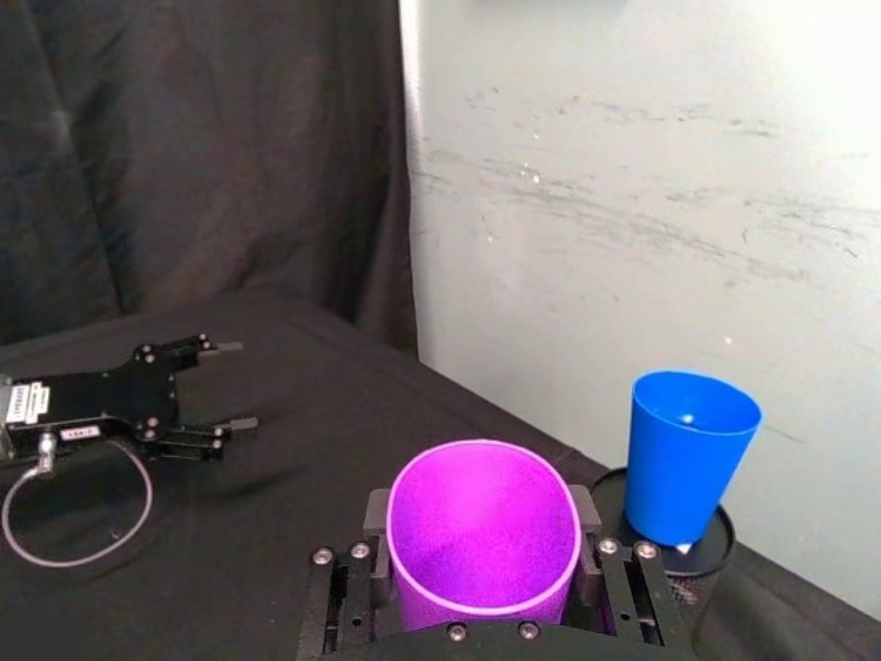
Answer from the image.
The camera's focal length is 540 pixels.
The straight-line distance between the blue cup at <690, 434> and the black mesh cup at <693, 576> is 8.2 centimeters.
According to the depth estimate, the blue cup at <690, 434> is 25.8 centimeters from the camera.
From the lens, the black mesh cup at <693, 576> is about 28.0 centimeters away.
